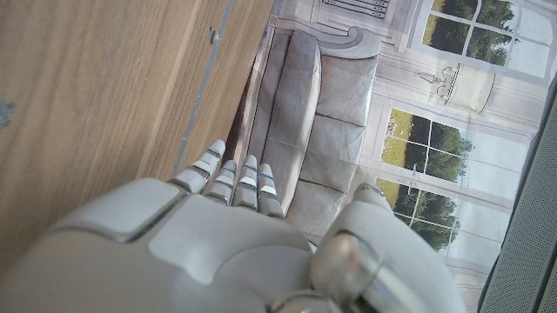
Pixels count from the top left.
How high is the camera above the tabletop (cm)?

13.5 cm.

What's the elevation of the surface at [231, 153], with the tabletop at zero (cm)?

2.3 cm.

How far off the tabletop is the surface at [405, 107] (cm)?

45.8 cm.

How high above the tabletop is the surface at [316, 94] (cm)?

20.0 cm.

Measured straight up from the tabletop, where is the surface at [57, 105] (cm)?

0.0 cm.

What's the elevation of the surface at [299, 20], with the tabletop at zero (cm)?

8.5 cm.

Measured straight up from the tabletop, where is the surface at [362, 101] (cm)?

33.0 cm.

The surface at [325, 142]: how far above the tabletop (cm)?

26.7 cm.

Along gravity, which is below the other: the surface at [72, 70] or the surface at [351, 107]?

The surface at [72, 70].

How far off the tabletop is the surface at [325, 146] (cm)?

27.2 cm.

